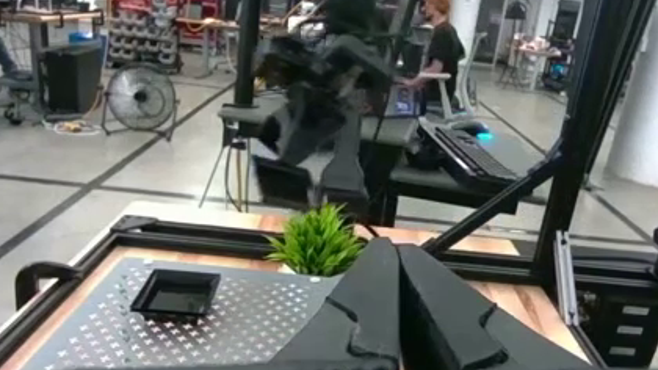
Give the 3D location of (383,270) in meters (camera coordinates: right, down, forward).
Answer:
(0.010, 0.015, 0.089)

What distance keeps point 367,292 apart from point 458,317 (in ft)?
0.05

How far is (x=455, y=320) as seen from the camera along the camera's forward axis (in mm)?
71

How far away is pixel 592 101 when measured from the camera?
2.097 ft

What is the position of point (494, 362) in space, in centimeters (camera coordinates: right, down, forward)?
(2.0, 2.1, 5.9)

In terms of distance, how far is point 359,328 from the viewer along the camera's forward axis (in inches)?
2.68

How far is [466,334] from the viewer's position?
0.219 feet

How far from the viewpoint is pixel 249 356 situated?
454 mm

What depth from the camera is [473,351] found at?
0.06 metres

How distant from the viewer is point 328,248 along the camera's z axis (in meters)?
0.60

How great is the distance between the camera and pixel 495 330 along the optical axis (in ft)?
0.22

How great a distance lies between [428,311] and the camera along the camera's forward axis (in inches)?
3.01

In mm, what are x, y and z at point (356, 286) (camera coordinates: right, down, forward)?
(5, 16, 82)
